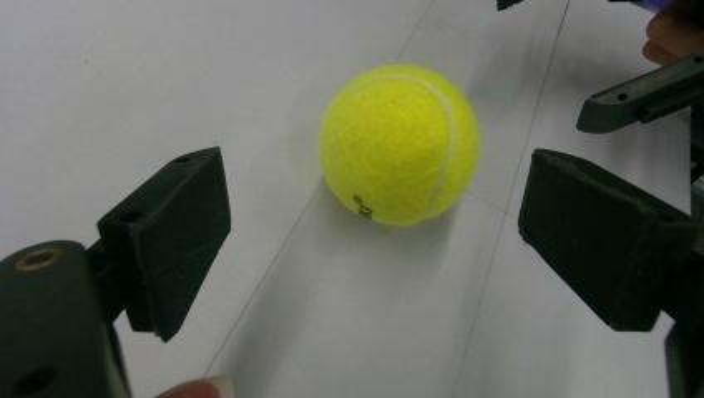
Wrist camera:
width of the ball: 2.4 inches
